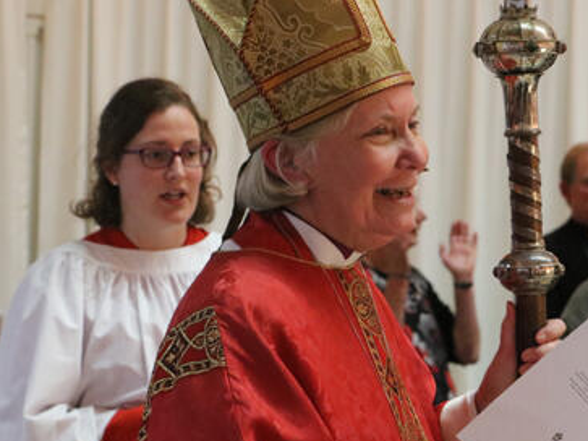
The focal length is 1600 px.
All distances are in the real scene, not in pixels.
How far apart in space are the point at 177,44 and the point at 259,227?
5576mm

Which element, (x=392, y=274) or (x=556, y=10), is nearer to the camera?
(x=392, y=274)

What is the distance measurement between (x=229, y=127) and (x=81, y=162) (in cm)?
74

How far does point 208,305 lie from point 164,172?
3.65 ft

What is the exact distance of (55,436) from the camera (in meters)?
3.07

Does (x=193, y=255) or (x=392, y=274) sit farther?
(x=392, y=274)

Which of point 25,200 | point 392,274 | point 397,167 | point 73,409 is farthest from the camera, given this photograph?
point 25,200

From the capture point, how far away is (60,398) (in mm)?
3146

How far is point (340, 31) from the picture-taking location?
7.72 ft

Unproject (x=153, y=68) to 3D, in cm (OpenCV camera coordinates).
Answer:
(-69, -74, 787)

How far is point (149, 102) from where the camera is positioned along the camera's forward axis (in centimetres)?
334

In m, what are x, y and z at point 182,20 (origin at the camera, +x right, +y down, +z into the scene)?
(-0.55, -0.98, 7.88)

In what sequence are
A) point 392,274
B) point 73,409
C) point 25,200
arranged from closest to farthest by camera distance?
point 73,409 → point 392,274 → point 25,200

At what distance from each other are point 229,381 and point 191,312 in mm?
151

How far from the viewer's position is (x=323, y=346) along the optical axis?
227 cm

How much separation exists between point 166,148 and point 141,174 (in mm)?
74

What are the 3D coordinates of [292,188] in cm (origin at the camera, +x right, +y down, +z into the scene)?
(0, -5, 237)

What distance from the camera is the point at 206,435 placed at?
2120mm

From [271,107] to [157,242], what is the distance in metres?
1.06

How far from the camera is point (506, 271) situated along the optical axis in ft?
7.49

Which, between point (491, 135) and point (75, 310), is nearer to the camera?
point (75, 310)

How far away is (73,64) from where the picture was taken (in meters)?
7.85

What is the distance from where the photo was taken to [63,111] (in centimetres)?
783
